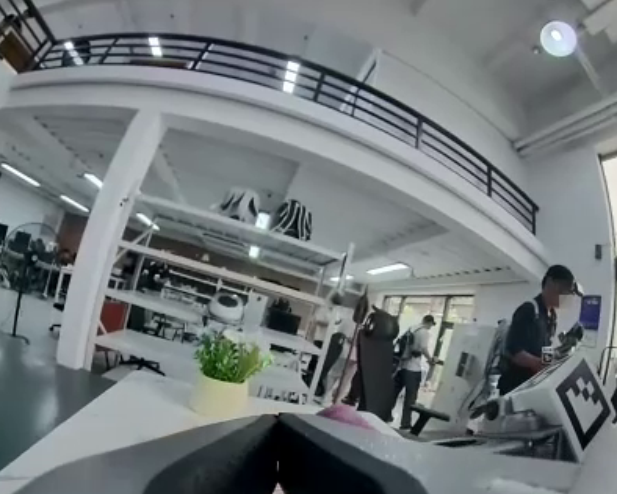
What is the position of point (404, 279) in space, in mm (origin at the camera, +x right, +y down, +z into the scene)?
(2080, 658, 4944)

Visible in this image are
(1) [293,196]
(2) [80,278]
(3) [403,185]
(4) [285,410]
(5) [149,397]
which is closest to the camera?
(5) [149,397]

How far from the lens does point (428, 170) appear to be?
2.267 meters

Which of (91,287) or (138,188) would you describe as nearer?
(91,287)

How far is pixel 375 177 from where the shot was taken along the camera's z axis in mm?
2169

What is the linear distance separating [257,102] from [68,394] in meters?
2.791

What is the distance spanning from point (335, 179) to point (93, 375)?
123.48 inches

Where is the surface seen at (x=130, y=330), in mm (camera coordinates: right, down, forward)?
(-1891, 828, 1979)

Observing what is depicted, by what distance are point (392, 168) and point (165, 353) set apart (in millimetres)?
2705

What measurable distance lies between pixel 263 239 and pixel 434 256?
307.4 cm

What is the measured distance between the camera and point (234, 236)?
91.08 inches

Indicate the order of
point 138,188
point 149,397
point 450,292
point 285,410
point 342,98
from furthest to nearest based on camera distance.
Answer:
point 450,292, point 342,98, point 138,188, point 285,410, point 149,397

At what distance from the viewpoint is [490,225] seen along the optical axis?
250.1 cm

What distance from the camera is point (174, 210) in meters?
1.925

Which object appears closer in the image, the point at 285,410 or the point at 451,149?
the point at 285,410

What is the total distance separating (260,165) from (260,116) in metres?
0.944

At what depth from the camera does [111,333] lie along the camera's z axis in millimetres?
1658

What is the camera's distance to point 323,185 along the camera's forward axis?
292.3 centimetres

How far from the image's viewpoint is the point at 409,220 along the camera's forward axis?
3.148 m

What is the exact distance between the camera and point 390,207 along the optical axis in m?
3.017

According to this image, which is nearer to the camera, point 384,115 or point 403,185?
point 403,185

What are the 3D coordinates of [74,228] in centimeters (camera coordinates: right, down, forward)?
(-545.3, -72.3, 408.7)

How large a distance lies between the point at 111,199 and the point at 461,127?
170.40 inches
